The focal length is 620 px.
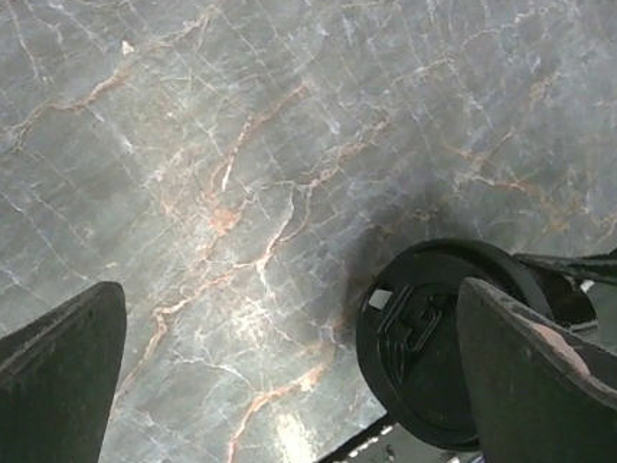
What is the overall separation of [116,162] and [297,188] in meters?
0.08

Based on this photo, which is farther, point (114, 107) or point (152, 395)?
point (152, 395)

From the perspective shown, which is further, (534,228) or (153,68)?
(534,228)

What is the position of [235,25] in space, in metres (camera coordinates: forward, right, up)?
(0.246, -0.029, 0.082)

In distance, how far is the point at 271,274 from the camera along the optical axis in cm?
27.7

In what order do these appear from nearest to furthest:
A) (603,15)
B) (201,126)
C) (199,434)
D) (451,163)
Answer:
(201,126) → (199,434) → (451,163) → (603,15)

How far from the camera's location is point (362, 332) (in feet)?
0.94

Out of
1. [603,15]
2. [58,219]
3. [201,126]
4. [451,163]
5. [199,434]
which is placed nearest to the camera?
[58,219]

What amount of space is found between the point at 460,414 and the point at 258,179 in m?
0.13

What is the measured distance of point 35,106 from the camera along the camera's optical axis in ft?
0.71

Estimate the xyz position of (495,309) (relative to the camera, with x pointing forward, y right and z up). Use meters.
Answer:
(0.121, 0.036, -0.015)

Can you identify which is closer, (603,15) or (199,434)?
(199,434)

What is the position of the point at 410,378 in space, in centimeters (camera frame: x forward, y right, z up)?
(27.4, 4.4, -6.4)

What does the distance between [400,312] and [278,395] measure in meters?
0.07

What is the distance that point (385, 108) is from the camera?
290mm

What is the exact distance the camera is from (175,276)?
0.25 metres

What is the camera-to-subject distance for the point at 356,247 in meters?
0.30

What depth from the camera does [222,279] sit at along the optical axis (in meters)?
0.27

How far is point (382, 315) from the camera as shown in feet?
0.92

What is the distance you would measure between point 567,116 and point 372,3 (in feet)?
0.48

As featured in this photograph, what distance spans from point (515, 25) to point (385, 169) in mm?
107

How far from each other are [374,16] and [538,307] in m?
0.14

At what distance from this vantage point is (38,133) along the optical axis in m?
0.22
